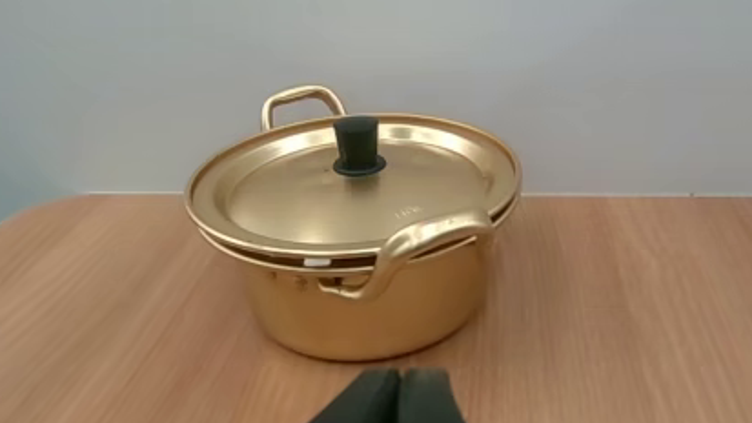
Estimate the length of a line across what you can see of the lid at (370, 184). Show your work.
Physical size ~ 16.6 cm
Opposite edges: (186, 193), (520, 178)
Size in pixels = sqrt((520 - 186)**2 + (193 - 178)**2) = 334 px
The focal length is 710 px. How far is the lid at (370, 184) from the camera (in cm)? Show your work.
Distance from the camera = focal length * physical size / size in pixels = 710 * 16.6 / 334 = 35.3 cm
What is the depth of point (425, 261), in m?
0.308
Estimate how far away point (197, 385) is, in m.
0.340
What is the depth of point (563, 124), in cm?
47.9
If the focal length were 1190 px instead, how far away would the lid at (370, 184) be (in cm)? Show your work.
Distance from the camera = focal length * physical size / size in pixels = 1190 * 16.6 / 334 = 59.1 cm
